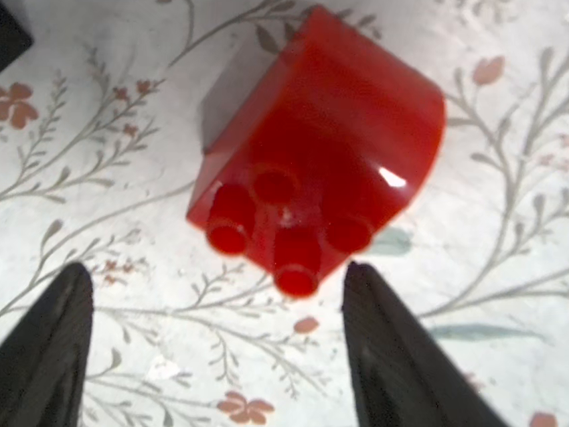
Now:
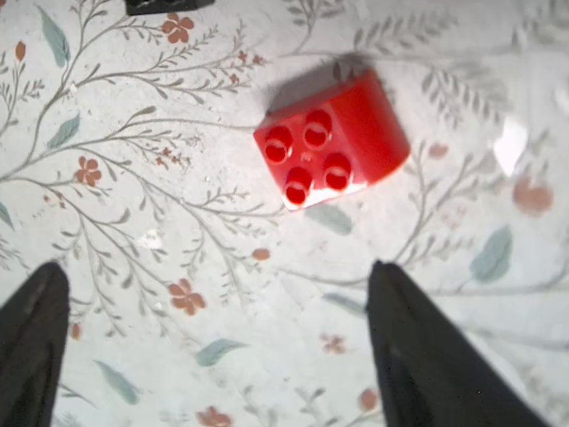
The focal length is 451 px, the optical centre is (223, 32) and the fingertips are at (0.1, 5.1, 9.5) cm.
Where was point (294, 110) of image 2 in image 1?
[234, 135]
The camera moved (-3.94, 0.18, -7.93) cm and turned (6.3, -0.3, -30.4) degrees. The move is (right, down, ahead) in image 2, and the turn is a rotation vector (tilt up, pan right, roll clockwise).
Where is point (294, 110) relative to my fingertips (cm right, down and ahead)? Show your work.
Same point in image 1: (234, 135)
Lens distortion: small
Without the rotation = (234, 135) rotated by (-6.3, 0.3, 30.4) degrees = (168, 178)
Shift in x = 168 - 294 = -126 px
Pixels from centre = 168 - 223 = -55 px
Depth = (focal length * move right - pixels from centre * move ahead) / shift = (451 * (-3.94) - (-55) * (-7.93)) / (-126) = (-1776.94 - 436.15) / (-126) = -2213.09 / (-126) = 17.6 cm
Right of the camera ≈ 2.8 cm
Down from the camera ≈ 2.8 cm
Offset = (right, down, depth) - fingertips = (2.8, 2.8, 17.6) - (0.1, 5.1, 9.5) = (2.7, -2.3, 8.1) cm
If I closed now, would that point be between the fingertips? no
